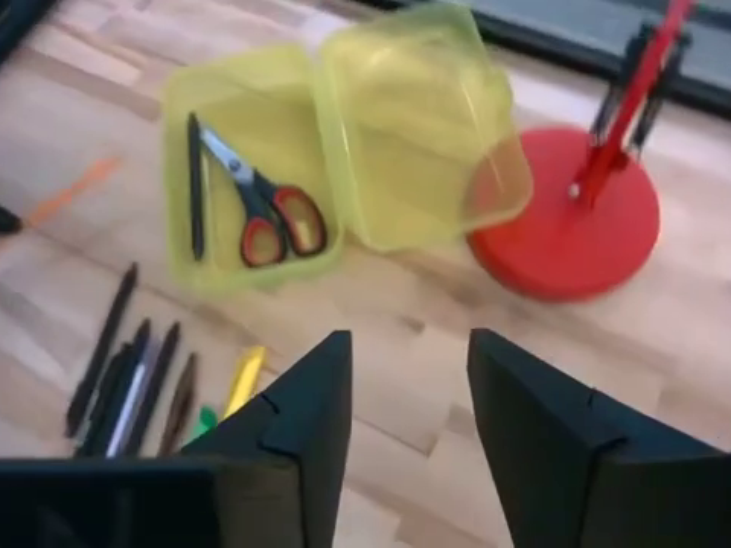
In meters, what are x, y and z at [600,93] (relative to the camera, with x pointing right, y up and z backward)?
(0.212, 0.162, -0.440)

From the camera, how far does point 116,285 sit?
42.5 centimetres

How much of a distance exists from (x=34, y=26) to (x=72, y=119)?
14.4cm

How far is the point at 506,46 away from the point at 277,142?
0.234 meters

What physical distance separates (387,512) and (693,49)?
0.471m

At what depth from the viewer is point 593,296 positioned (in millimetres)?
366

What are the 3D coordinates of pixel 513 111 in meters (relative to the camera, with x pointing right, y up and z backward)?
(0.134, 0.146, -0.442)

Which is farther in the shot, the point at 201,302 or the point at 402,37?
the point at 402,37

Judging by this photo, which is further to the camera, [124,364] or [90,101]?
[90,101]

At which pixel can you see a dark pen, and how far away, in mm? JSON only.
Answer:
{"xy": [195, 183], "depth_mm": 444}

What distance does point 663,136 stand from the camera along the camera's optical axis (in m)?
0.419

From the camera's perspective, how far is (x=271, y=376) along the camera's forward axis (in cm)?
38.4

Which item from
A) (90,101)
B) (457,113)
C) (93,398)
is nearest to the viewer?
(93,398)

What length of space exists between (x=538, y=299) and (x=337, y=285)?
158mm

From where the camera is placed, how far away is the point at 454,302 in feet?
1.275

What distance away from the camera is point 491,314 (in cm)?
38.2

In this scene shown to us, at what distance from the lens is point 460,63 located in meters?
0.467

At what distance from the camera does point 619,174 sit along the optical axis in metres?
0.381
